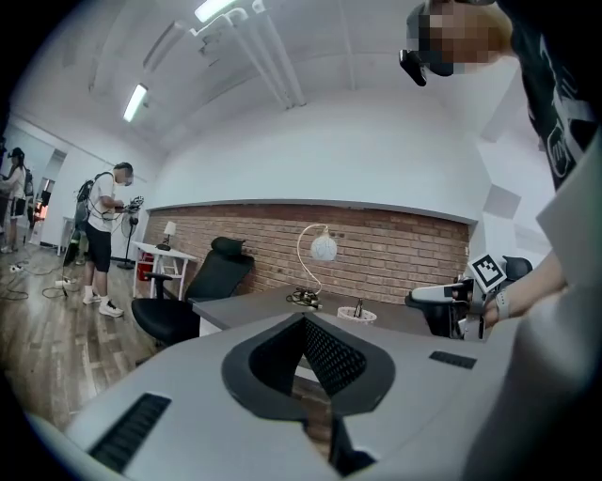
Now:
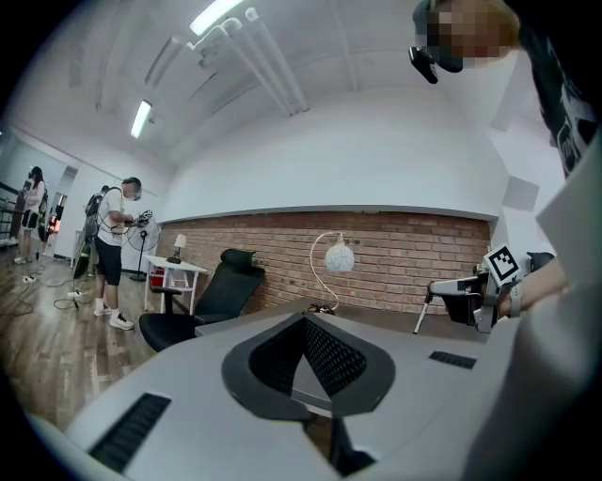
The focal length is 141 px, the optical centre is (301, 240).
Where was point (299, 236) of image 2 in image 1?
[288, 227]
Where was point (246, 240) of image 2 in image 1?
[237, 229]
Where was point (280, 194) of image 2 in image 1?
[272, 186]
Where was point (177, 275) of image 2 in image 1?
[166, 262]
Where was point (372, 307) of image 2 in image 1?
[353, 296]
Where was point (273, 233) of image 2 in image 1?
[263, 223]
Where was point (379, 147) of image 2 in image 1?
[369, 148]
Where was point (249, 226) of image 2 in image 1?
[240, 216]
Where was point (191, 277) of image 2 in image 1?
[180, 264]
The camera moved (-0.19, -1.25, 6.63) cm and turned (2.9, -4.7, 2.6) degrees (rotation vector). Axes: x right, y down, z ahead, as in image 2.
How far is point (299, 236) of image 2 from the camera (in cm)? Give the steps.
Same point in image 1: (288, 227)
Lens distortion: small
Corrected for the turn = (288, 227) rotated by (-2.9, 4.7, -2.6) degrees = (299, 235)
Disparity in y = 235 - 236 = -1 px, too small to triangulate
Depth by eye: about 117.8 cm
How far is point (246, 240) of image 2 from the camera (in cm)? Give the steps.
Same point in image 1: (237, 229)
Lens distortion: small
Corrected for the turn = (237, 229) rotated by (-2.9, 4.7, -2.6) degrees = (250, 239)
Disparity in x = 250 - 246 = 4 px, too small to triangulate
Depth by eye: about 139.9 cm
